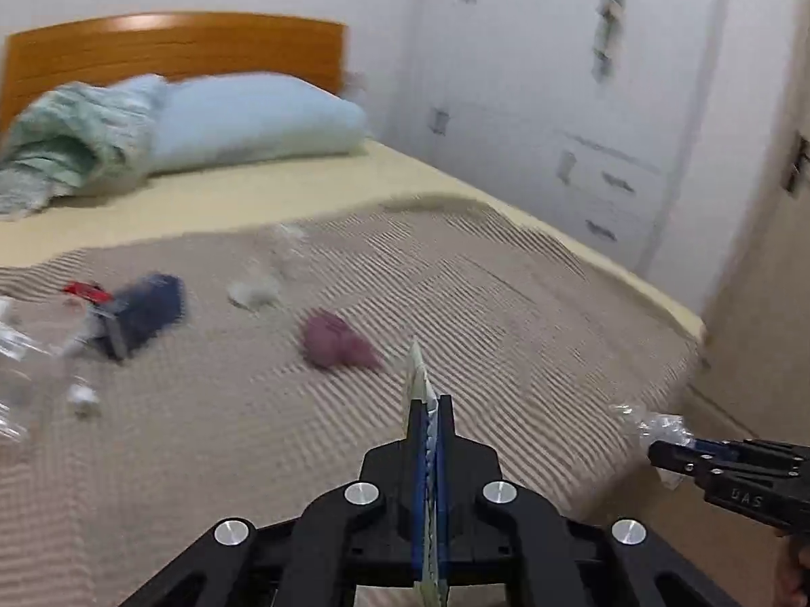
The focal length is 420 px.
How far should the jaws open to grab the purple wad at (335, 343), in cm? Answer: 8.8 cm.
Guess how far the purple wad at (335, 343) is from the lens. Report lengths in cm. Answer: 51.1 cm.
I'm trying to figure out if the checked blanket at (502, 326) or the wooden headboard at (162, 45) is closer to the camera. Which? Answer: The checked blanket.
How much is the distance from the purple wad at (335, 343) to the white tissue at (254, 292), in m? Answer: 0.197 m.
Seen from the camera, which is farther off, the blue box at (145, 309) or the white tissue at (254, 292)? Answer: The white tissue.
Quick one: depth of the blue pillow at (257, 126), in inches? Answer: 46.7 in.
